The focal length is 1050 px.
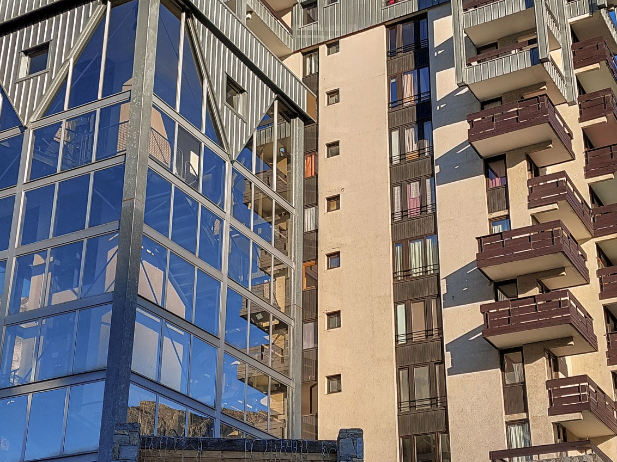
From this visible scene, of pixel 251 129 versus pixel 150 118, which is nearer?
pixel 150 118

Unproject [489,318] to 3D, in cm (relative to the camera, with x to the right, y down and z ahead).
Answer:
(659, 319, 3829)

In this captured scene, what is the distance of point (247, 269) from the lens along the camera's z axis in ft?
122

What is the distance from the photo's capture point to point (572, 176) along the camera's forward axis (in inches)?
1785

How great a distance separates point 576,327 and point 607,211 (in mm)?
9166

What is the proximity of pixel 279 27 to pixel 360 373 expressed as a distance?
1783cm

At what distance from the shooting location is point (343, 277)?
4394 cm

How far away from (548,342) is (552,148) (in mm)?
8134

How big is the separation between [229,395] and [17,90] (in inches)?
490

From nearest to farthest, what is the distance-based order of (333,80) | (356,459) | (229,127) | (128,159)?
(356,459), (128,159), (229,127), (333,80)

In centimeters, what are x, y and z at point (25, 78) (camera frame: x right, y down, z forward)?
(-953, -514, 3546)

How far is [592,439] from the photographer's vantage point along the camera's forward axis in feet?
131

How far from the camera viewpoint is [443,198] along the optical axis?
42916 mm

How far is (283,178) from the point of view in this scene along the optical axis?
1633 inches

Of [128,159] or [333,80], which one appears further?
[333,80]

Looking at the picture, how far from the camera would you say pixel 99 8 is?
116 ft

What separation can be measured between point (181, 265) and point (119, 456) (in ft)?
52.0

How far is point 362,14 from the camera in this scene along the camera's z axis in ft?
161

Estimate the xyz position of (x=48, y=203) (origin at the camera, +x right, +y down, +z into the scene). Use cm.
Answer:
(-814, -87, 3302)

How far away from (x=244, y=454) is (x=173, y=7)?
843 inches

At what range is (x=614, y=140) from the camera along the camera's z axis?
4856 centimetres

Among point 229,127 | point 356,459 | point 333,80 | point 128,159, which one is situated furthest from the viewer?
point 333,80

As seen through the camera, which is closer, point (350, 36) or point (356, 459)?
point (356, 459)
